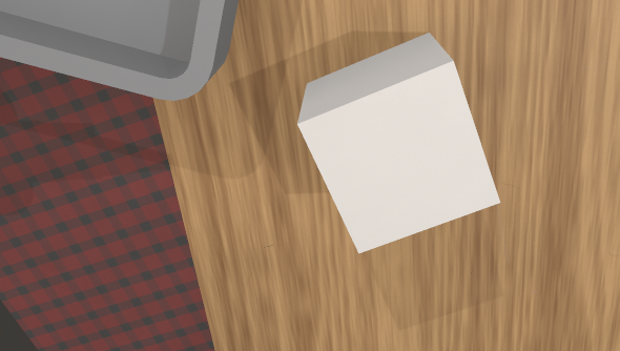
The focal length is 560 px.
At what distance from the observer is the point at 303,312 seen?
0.267 metres

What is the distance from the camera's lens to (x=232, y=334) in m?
0.274

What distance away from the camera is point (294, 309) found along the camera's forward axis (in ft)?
0.873

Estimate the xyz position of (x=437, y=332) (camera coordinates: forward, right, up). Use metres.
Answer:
(0.268, 0.063, -0.077)

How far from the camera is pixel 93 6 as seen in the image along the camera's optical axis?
21.2cm

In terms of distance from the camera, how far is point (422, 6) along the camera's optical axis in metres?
0.208

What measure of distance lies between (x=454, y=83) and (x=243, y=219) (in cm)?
11.9

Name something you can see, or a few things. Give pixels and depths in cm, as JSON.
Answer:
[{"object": "block", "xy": [396, 143], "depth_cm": 17.6}]

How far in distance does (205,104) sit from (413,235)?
10.6 centimetres

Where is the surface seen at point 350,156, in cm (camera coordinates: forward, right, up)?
(17.8, 1.3, 0.6)

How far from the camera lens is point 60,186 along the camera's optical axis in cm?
24.7

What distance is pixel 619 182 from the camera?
0.759 feet

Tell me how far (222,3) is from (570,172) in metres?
0.157

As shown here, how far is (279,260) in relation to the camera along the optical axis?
256 millimetres
